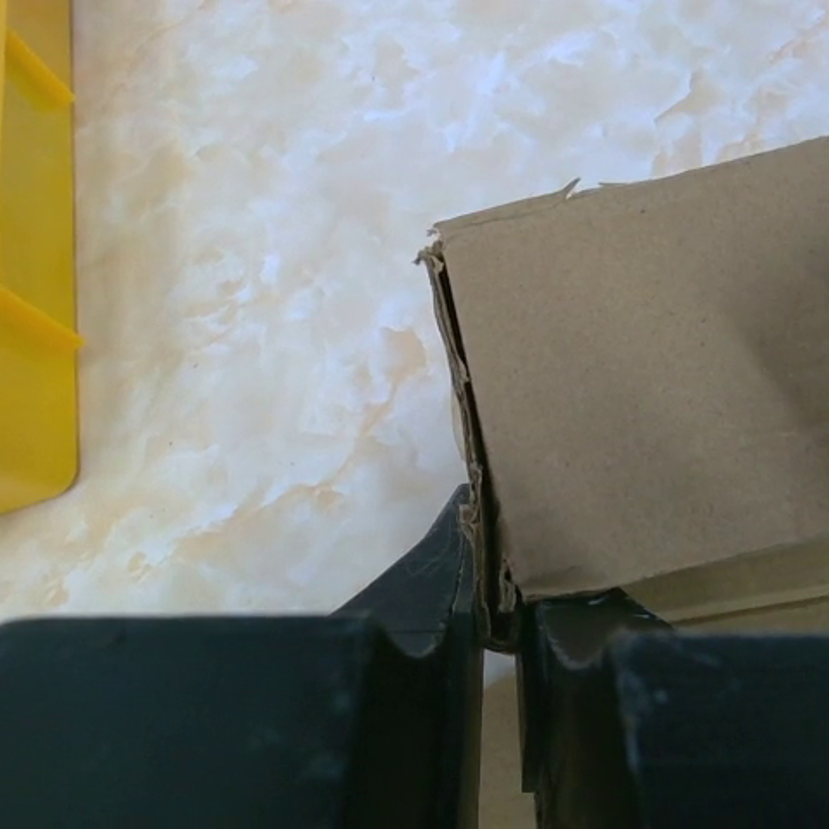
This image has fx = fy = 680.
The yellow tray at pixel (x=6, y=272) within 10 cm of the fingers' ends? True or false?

false

